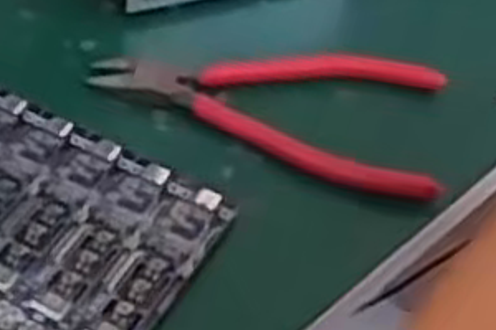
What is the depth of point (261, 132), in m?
0.494
